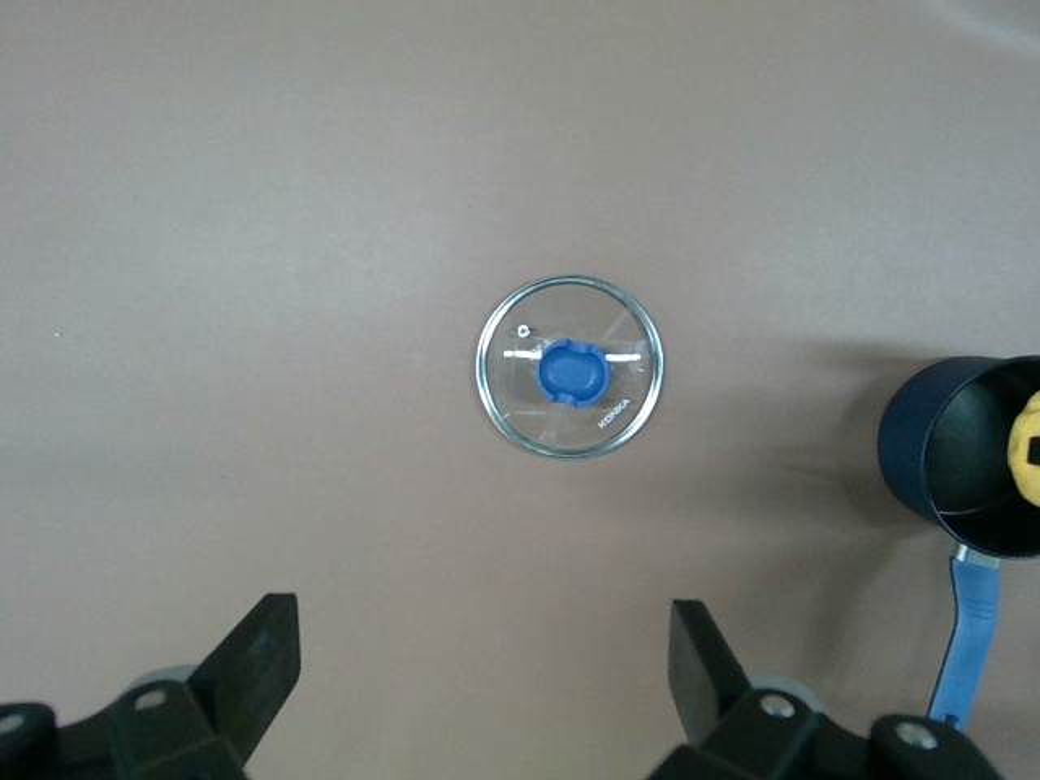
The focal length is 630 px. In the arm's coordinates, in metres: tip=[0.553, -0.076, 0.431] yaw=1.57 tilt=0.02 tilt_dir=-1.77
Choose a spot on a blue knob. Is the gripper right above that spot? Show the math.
Blue knob: at (572, 366)
Where the gripper would land: (525, 423)
Offset right in the image ≈ 0.042 m
Offset up in the image ≈ 0.056 m
Image right, in the arm's axes = (cos(yaw), sin(yaw)) = (cos(1.57), sin(1.57)) = (0.001, 1.000)
Image up, in the arm's axes = (-sin(yaw), cos(yaw)) = (-1.000, 0.001)
Move = offset right * image right + offset up * image up = 0.042 * (0.001, 1.000) + 0.056 * (-1.000, 0.001) = (-0.056, 0.042) m
Goal = tip + move = (0.553, -0.076) + (-0.056, 0.042) = (0.497, -0.034) m
Length of the move = sqrt((-0.056)^2 + 0.042^2) = 0.070 m
Lined up (within 0.02 m)? 0.070 >= 0.02, so no
